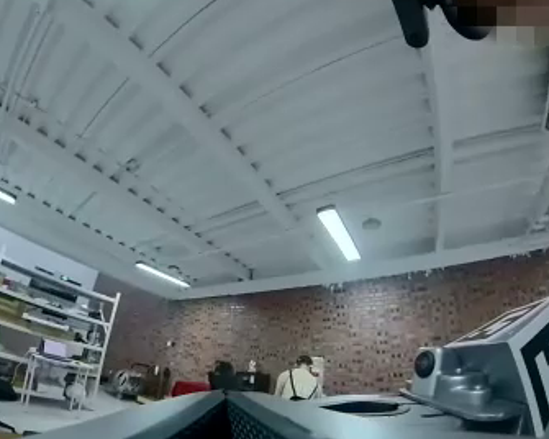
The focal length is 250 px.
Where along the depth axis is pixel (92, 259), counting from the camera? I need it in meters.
3.716 m

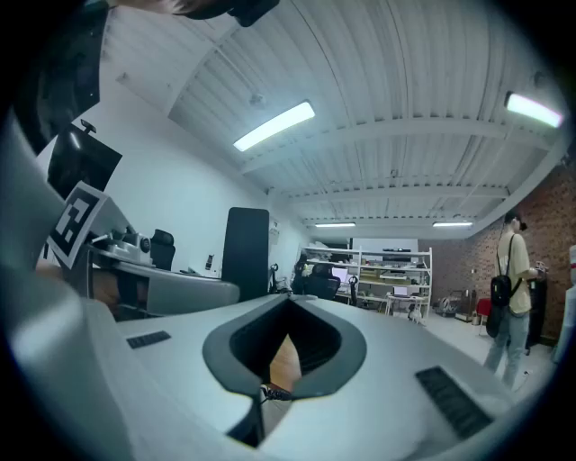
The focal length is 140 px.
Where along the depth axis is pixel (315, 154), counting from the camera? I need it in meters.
2.120 m

